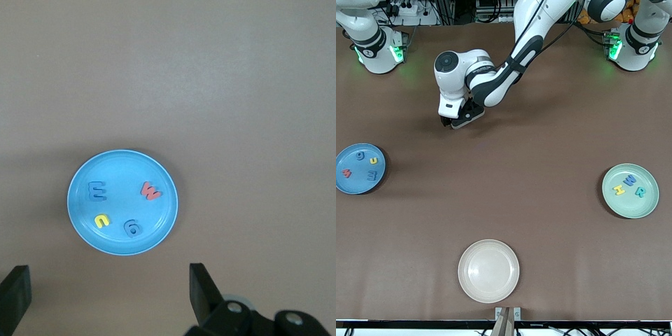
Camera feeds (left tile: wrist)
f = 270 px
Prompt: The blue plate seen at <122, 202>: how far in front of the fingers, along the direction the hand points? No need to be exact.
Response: around 0.34 meters

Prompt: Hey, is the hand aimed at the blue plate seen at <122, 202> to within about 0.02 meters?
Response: no

